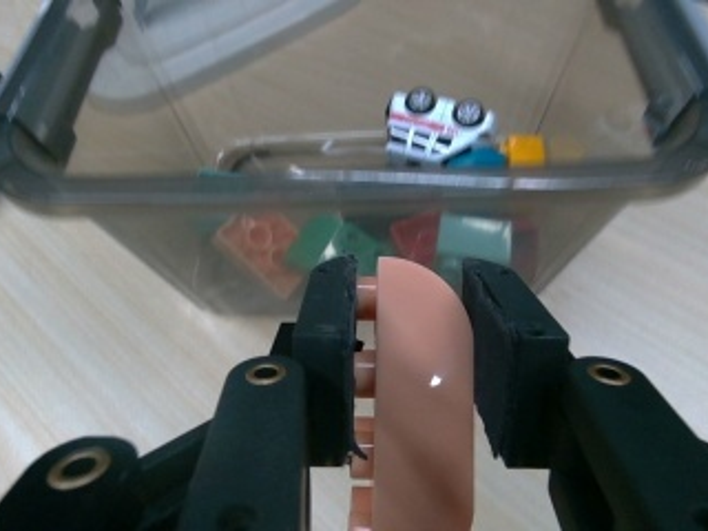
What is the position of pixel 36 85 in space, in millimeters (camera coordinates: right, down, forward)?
(-113, -64, 174)

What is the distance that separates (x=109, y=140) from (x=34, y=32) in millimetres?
47

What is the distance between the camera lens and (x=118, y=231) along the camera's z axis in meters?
0.176

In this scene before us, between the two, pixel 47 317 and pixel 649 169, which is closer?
pixel 649 169

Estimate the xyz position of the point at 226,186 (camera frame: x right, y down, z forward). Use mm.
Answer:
(-37, -23, 141)

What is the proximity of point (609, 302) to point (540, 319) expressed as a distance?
0.673 feet

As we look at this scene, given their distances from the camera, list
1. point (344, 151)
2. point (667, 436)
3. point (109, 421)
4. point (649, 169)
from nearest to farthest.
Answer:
1. point (667, 436)
2. point (649, 169)
3. point (109, 421)
4. point (344, 151)

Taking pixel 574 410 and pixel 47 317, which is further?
pixel 47 317

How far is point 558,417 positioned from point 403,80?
0.312m

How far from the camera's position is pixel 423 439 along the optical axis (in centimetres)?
8.2

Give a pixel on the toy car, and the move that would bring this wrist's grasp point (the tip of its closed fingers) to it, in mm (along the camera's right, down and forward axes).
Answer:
(436,120), offset (33, -86, 149)

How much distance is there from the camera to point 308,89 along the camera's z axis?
34.5cm

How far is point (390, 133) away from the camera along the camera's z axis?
0.887 ft

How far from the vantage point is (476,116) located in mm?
255

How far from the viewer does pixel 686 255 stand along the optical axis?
0.859 feet

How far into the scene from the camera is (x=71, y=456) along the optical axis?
0.192ft

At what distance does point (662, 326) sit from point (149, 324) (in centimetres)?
27.2

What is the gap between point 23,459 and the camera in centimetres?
23.3
